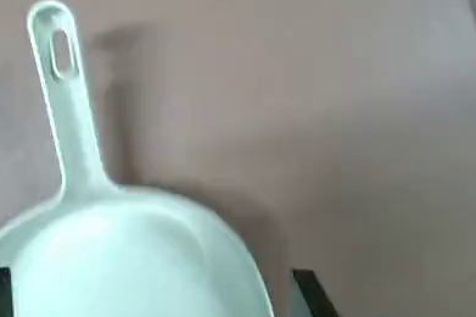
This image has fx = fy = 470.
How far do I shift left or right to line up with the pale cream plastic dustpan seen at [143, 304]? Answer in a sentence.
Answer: Centering the tool tip on the pale cream plastic dustpan seen at [143, 304] calls for a sideways translation of 0.023 m left.
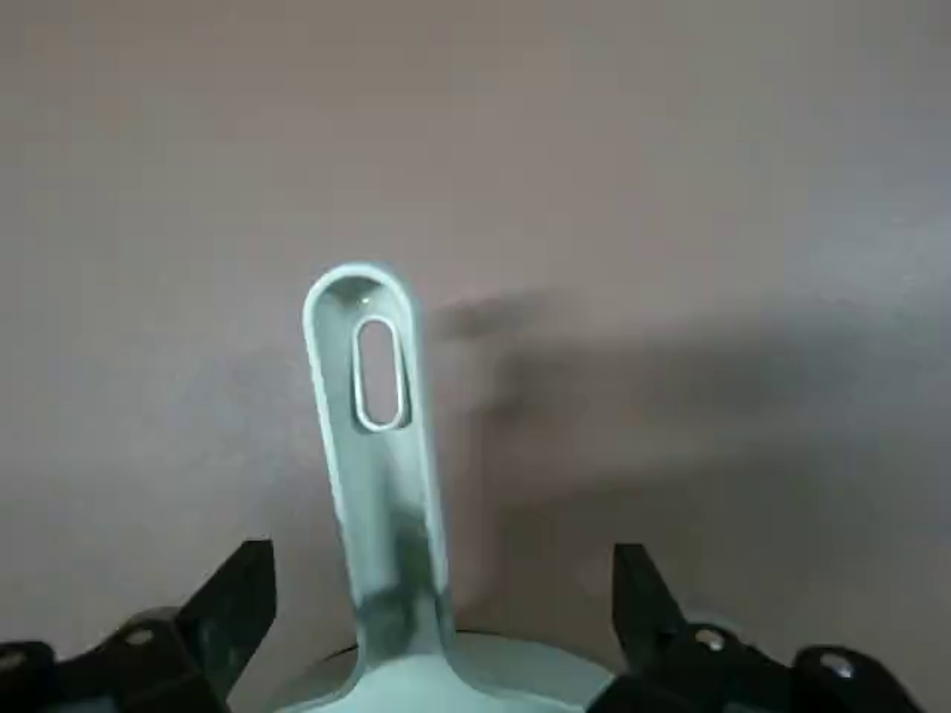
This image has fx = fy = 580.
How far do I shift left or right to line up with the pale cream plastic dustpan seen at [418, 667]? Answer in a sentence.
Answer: Centering the tool tip on the pale cream plastic dustpan seen at [418, 667] calls for a sideways translation of 0.010 m left.
